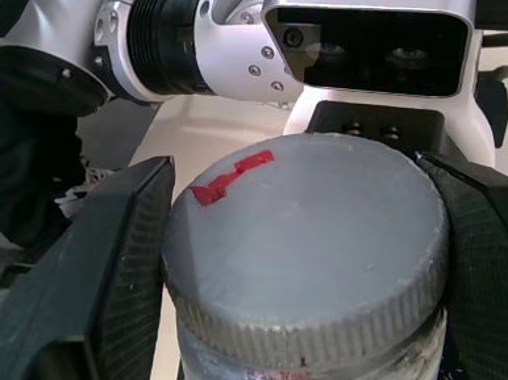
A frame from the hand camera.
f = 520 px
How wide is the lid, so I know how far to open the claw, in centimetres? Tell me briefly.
Best guess: 4.5 cm.
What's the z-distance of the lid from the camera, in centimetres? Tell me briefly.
The camera is 7.9 cm from the lid.
